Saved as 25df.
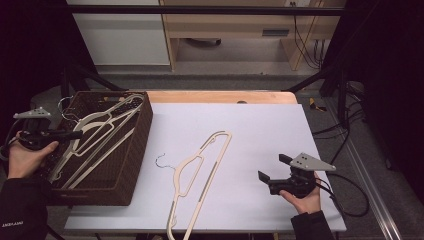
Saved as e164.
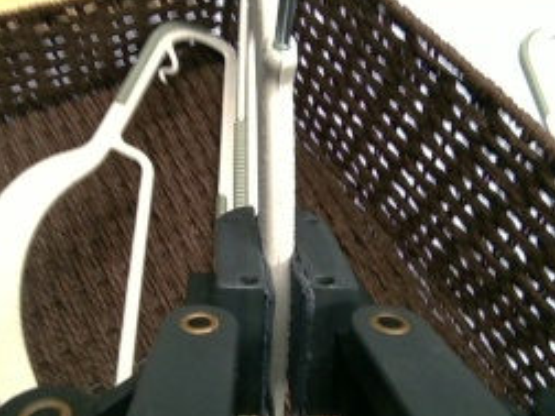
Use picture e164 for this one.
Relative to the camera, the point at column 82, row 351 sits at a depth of 22.9 cm.
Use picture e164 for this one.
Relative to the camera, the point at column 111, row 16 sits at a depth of 28.5 cm.
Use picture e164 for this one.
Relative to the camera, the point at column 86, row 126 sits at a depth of 29.7 cm.
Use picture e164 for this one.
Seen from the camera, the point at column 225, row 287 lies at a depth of 7.8 cm.
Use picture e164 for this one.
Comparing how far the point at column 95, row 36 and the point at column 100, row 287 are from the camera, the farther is the point at column 95, row 36.
